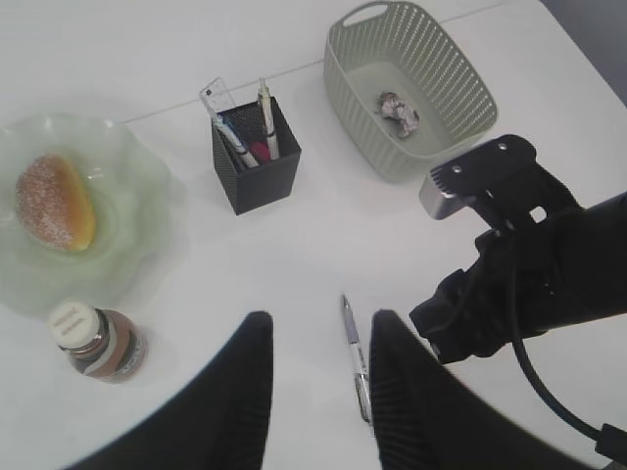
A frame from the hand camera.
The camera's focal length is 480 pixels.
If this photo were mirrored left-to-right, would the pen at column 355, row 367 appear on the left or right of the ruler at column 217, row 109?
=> left
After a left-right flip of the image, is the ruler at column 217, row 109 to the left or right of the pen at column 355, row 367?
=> right
